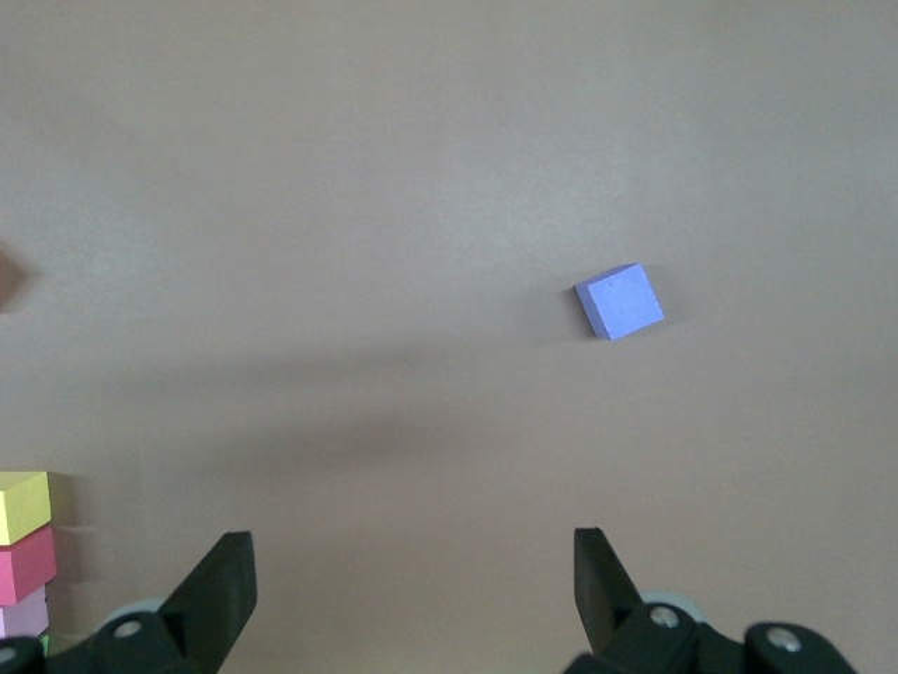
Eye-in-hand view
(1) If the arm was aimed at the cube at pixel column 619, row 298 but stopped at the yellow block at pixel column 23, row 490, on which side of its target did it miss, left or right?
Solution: Left.
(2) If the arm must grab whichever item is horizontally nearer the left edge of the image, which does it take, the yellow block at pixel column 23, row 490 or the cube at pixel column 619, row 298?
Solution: The yellow block.
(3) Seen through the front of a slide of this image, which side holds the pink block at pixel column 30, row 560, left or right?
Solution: Left.
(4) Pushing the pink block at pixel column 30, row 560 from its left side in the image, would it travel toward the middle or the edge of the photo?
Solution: The middle.
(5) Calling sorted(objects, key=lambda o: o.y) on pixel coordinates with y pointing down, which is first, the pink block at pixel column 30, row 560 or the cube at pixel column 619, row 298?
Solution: The cube.
